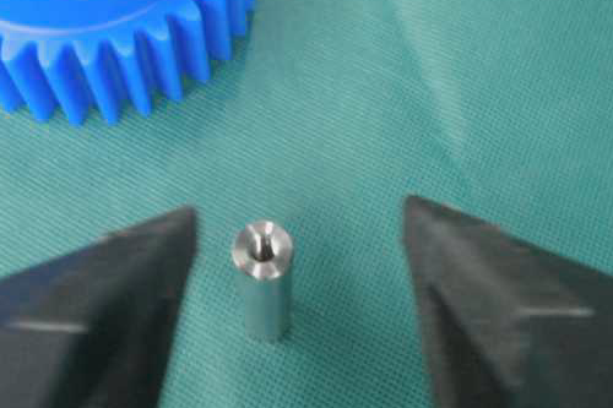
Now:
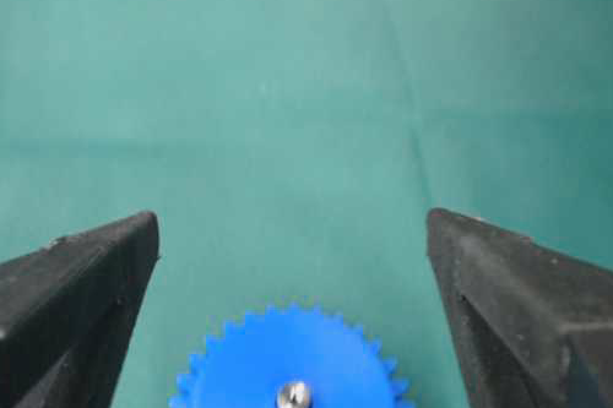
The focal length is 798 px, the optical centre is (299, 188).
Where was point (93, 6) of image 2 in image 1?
out of view
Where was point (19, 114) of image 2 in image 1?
out of view
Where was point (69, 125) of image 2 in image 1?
out of view
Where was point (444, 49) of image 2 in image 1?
out of view
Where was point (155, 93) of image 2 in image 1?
out of view
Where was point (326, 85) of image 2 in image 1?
out of view
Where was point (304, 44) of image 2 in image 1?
out of view
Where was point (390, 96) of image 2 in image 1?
out of view
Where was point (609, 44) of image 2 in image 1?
out of view
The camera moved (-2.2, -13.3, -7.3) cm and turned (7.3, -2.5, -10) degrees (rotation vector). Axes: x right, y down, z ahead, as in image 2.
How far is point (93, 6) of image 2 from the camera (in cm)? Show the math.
In image 1: out of view, so can't triangulate
Depth ≈ 42.6 cm
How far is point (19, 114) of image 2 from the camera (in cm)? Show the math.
In image 1: out of view, so can't triangulate
Depth ≈ 38.5 cm
